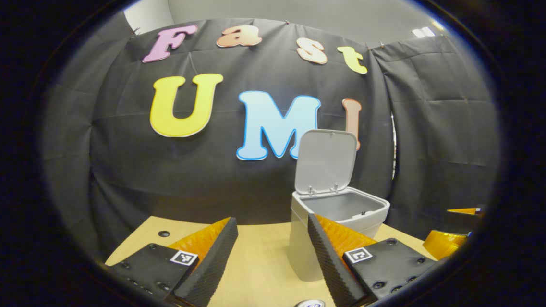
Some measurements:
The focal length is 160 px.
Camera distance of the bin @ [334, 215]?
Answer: 46 cm
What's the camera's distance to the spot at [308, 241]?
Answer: 30 cm
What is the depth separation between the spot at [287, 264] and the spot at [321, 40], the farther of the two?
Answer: 36 cm
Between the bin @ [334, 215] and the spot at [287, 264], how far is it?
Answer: 26 cm
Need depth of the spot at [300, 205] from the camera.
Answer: 35 cm
